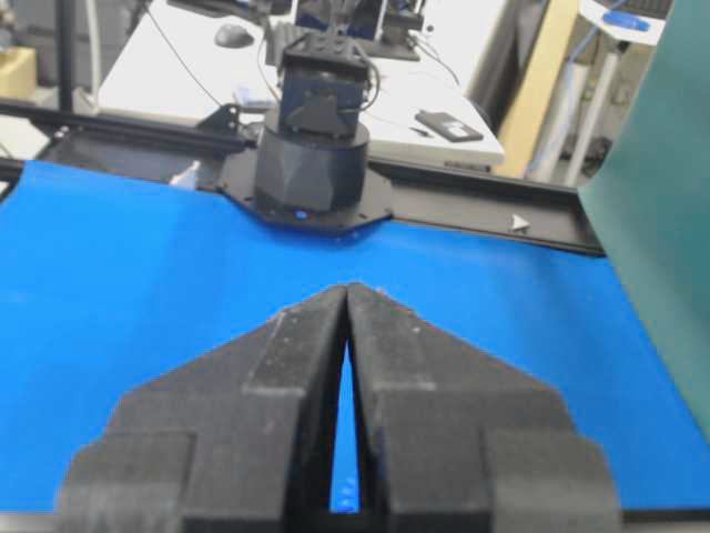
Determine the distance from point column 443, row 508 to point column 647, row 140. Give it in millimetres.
~640 mm
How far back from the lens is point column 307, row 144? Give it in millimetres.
~743 mm
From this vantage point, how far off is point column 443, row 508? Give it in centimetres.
~7.7 cm
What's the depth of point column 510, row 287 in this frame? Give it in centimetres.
~75.6 cm
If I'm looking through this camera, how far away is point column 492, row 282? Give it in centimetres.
~76.0 cm
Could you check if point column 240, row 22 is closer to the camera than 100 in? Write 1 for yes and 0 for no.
1
